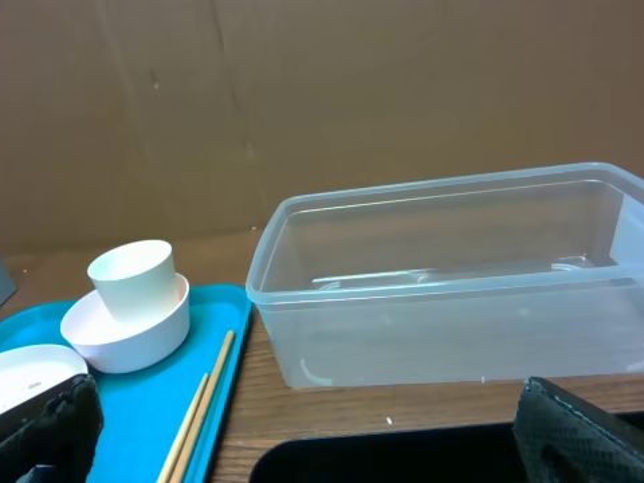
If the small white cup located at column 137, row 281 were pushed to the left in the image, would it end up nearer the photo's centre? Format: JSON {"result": "no"}
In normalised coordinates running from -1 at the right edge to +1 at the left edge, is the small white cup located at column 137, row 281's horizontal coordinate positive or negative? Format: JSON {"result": "positive"}
